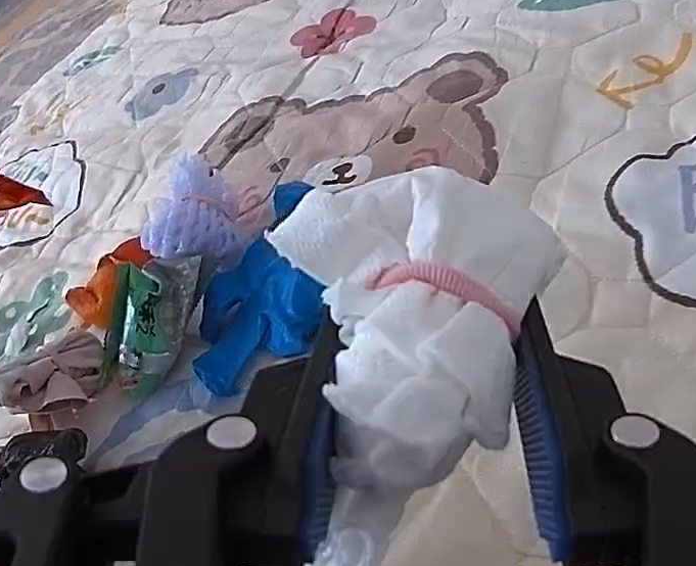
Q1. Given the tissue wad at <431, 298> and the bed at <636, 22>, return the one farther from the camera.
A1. The bed is further away.

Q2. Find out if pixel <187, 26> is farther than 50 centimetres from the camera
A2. Yes

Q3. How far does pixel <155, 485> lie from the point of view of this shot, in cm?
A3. That's 7.3 centimetres.

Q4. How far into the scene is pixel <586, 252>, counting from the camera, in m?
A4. Its depth is about 0.284 metres.

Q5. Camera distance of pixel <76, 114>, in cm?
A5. I'd say 63.9 centimetres.

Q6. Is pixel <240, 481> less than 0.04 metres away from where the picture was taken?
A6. No

